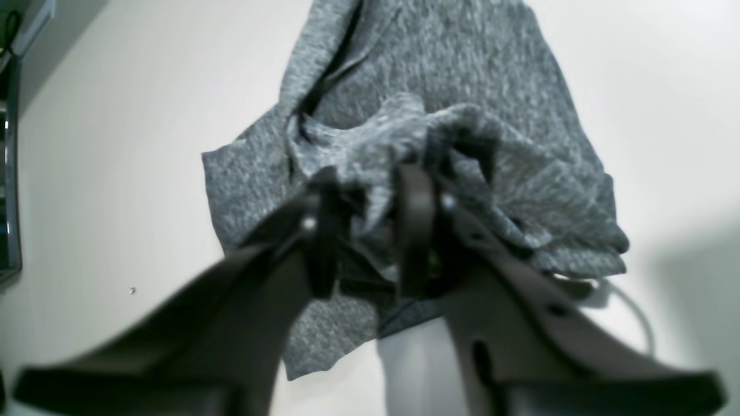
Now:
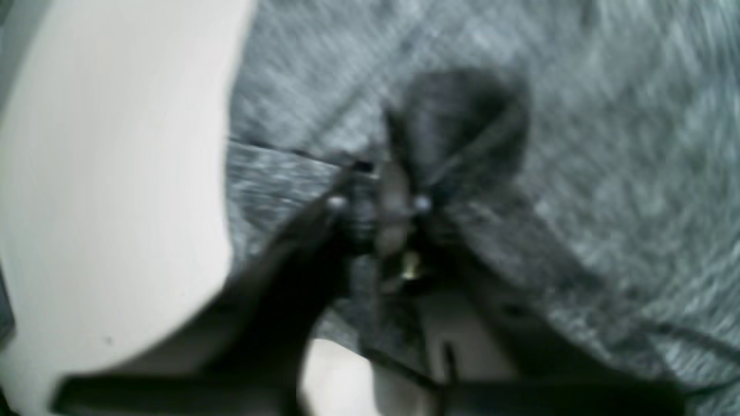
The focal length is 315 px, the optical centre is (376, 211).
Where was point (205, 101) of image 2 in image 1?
[265, 97]
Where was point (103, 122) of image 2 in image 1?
[166, 99]
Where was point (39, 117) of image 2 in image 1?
[102, 84]
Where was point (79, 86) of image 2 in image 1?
[149, 66]
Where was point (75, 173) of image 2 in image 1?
[127, 137]
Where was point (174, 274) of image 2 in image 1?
[205, 235]
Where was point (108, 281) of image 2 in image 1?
[138, 235]
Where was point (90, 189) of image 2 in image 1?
[139, 153]
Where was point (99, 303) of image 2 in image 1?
[123, 253]
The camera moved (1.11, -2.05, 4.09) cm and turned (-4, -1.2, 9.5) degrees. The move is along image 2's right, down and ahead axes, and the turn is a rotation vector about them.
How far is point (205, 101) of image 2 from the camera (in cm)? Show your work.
Match in image 1: (265, 97)
Lens distortion: small
Corrected for the turn = (265, 97) rotated by (4, 1.2, -9.5) degrees = (250, 93)
Parallax in x = 250 - 205 = 45 px
Pixels from centre = 250 - 376 = -126 px
Depth = (focal length × move right - pixels from centre × move ahead) / parallax = (315 × 1.11 - (-126) × 4.09) / 45 = (349.65 - (-515.34)) / 45 = 864.99 / 45 = 19.2 cm
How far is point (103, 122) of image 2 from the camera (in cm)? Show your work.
Match in image 1: (166, 99)
Lens distortion: small
Corrected for the turn = (166, 99) rotated by (4, 1.2, -9.5) degrees = (153, 112)
Parallax in x = 153 - 103 = 50 px
Pixels from centre = 153 - 376 = -223 px
Depth = (focal length × move right - pixels from centre × move ahead) / parallax = (315 × 1.11 - (-223) × 4.09) / 50 = (349.65 - (-912.07)) / 50 = 1261.72 / 50 = 25.2 cm
